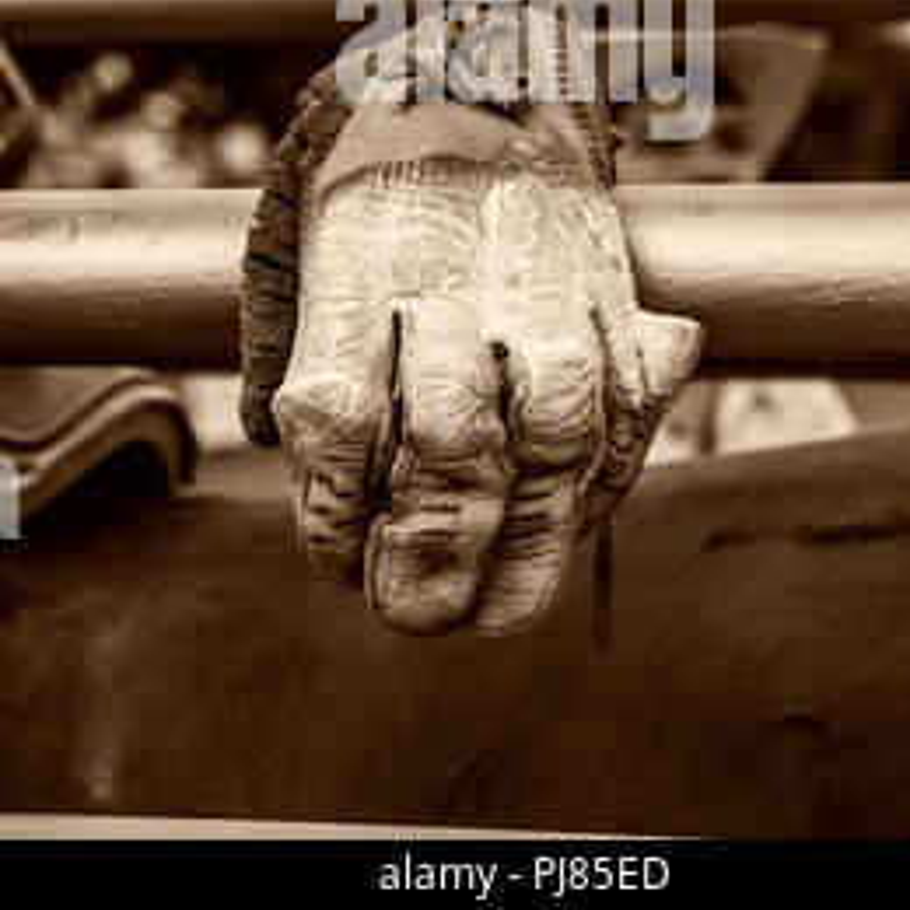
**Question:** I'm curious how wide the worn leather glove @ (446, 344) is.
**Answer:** Somewhere near 0.135 m.

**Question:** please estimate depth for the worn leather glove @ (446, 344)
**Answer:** Close to 1.007 m.

